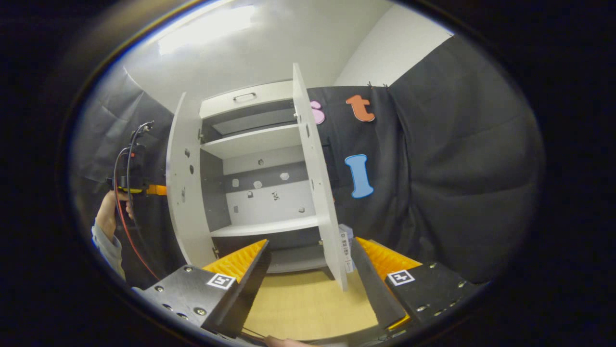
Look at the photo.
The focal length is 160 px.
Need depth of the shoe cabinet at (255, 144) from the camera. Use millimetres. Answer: Around 737 mm.
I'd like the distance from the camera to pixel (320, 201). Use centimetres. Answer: Around 41.7 cm.
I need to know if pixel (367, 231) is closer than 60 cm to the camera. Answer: No.
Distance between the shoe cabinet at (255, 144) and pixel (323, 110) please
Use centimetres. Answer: Around 61.9 cm.
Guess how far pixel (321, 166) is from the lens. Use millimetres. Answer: Around 343 mm.
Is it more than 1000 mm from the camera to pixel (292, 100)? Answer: No.
